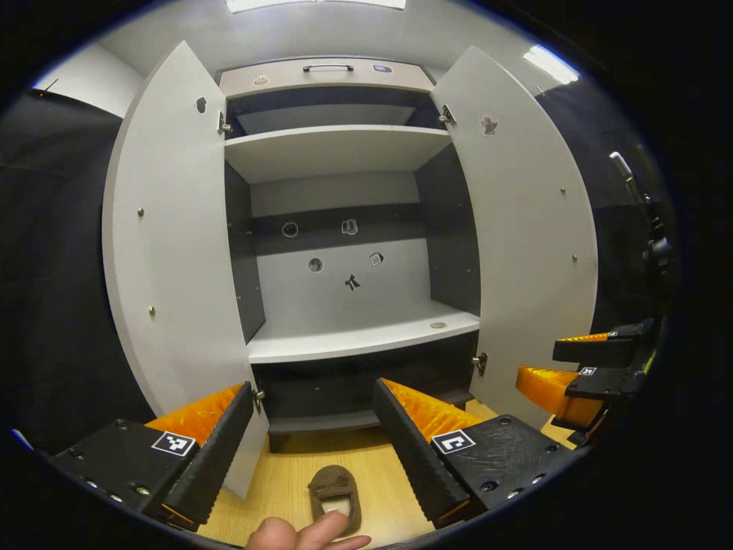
The range from the camera to the tall white shoe cabinet at (x=351, y=252) is six hundred seventy-three millimetres.
Measured from the camera, the surface at (x=158, y=346) is one hundred forty-four millimetres away.
The vector from the surface at (x=284, y=413) to the tall white shoe cabinet at (x=351, y=252) has a length of four hundred ninety-eight millimetres.
The surface at (x=210, y=351) sits two hundred forty-three millimetres from the camera.
Judging by eye, the surface at (x=305, y=338) is four hundred sixty-four millimetres from the camera.
